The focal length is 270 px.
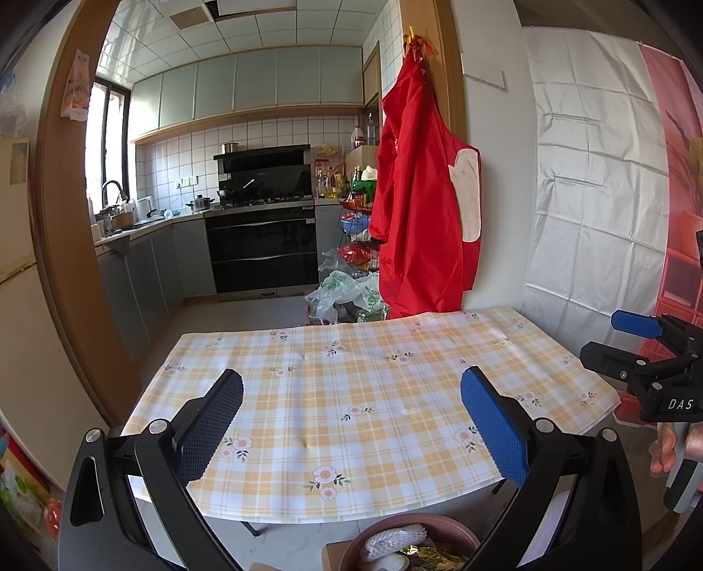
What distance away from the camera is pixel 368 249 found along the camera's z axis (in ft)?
5.460

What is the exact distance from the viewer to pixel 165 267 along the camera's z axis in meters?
1.722

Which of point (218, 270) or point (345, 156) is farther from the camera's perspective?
point (345, 156)

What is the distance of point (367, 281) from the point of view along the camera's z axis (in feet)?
4.890

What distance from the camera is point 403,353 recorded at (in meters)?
0.693

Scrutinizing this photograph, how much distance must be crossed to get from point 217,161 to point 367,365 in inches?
94.14

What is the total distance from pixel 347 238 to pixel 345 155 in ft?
3.347

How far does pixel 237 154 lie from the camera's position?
2062 millimetres

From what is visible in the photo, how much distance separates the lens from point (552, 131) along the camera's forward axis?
63.0 cm

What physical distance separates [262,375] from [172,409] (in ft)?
0.806

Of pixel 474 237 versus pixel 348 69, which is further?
pixel 348 69

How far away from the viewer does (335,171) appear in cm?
219.6

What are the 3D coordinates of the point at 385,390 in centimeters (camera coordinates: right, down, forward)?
(8.0, 21.8, 56.8)

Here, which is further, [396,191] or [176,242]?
[176,242]

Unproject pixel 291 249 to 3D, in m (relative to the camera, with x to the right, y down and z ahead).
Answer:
(-0.461, -0.337, 2.115)

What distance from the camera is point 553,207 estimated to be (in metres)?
0.728

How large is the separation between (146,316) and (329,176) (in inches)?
68.44
